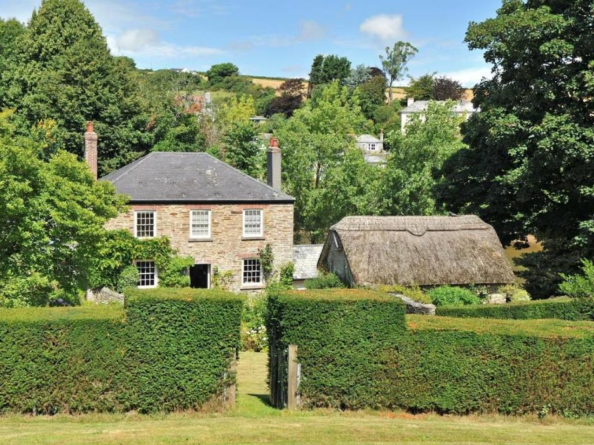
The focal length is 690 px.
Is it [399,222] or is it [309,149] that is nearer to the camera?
[399,222]

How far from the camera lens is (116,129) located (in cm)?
5205

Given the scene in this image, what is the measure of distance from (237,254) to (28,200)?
15.7m

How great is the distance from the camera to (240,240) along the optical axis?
116 feet

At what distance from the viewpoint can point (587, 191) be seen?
2607 centimetres

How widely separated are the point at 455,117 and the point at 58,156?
32.5m

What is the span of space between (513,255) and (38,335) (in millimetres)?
46992

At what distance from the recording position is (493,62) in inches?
1213

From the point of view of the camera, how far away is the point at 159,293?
14.1m

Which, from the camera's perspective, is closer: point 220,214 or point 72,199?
point 72,199

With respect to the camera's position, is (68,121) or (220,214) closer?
(220,214)

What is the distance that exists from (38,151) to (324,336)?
15254 mm

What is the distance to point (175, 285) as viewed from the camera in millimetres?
33220

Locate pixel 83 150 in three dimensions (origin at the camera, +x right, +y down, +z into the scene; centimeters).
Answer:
(-1637, -550, 5286)

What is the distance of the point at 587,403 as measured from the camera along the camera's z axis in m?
14.4

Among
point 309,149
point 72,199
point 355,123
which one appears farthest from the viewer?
point 355,123

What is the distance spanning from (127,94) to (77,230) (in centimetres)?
3552

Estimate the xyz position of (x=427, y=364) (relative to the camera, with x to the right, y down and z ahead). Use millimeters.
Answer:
(2732, 2960, 14435)

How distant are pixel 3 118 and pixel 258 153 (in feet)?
104

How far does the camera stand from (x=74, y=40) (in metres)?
55.9

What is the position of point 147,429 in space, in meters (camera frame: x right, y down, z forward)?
(-2.72, 3.76, 12.45)

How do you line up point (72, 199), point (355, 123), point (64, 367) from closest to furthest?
point (64, 367) → point (72, 199) → point (355, 123)

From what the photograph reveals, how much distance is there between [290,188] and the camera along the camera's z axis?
153ft
